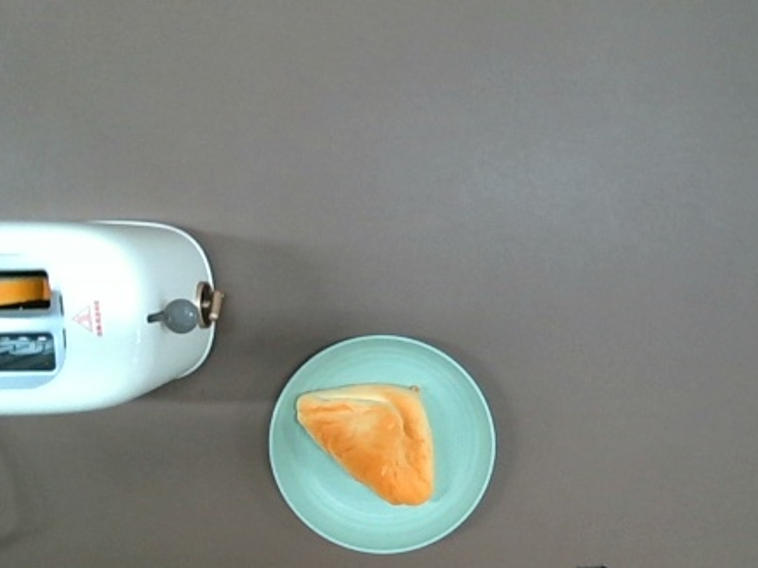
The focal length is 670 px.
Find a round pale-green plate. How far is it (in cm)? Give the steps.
Position in the image: (463, 455)
Edges: (270, 444), (496, 444)
Apparent span = 496 - 270 = 226 px
Actual span ~ 20.1 cm
Depth = focal length * actual span / apparent span = 670 * 20.1 / 226 = 59.6 cm
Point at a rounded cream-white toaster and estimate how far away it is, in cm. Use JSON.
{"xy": [124, 360], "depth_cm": 44.1}
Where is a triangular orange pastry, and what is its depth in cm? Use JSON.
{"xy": [371, 442], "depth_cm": 56.2}
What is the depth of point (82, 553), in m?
0.623
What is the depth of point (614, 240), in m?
0.590
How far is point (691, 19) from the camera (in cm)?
56.7
